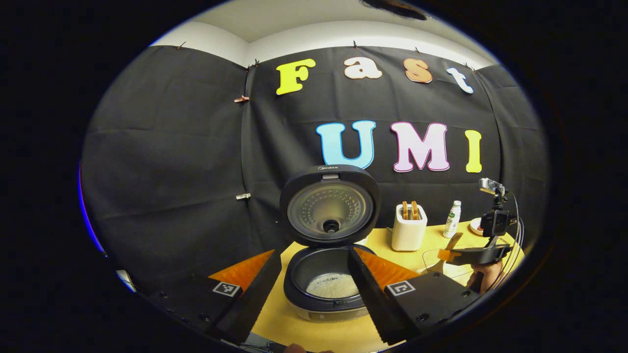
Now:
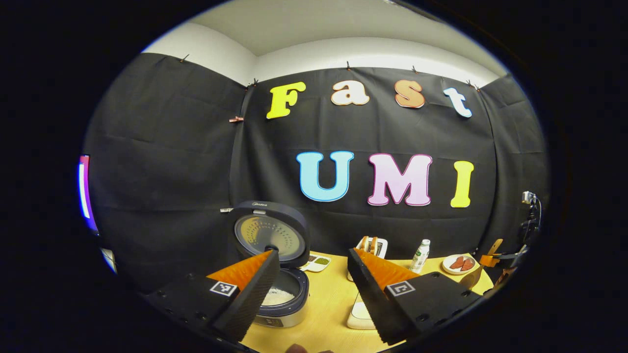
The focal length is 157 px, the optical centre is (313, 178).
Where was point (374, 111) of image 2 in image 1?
[388, 84]
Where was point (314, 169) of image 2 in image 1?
[337, 140]
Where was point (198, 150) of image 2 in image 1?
[205, 133]
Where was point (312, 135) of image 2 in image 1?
[330, 107]
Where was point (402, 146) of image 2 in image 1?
[419, 115]
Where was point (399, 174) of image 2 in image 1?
[420, 141]
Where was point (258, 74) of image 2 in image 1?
[256, 56]
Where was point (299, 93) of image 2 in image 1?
[309, 69]
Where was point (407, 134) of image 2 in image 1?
[422, 105]
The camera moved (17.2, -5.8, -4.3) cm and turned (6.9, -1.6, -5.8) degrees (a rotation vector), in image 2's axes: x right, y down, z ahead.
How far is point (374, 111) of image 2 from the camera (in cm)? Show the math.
In image 1: (388, 84)
Lens distortion: too large to triangulate
Depth by eye ~ 80.5 cm
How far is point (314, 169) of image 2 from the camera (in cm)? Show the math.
In image 1: (337, 140)
Lens distortion: too large to triangulate
Depth by eye ~ 90.9 cm
